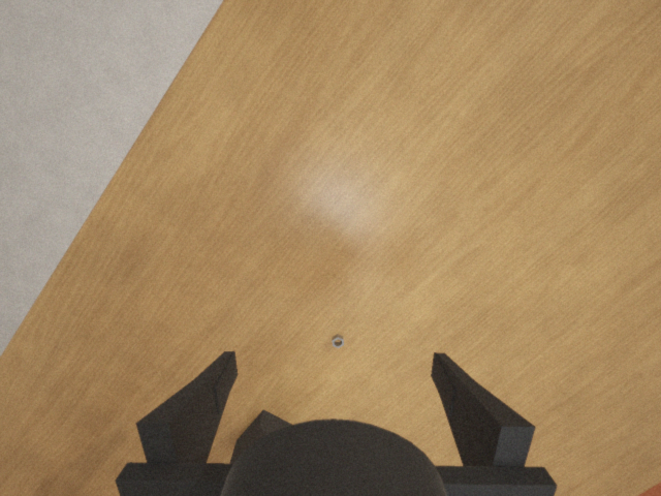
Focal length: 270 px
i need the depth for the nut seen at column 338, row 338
22.5 cm.
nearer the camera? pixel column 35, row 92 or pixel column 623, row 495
Pixel column 623, row 495.
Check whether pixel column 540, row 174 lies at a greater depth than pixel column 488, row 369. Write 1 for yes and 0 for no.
0
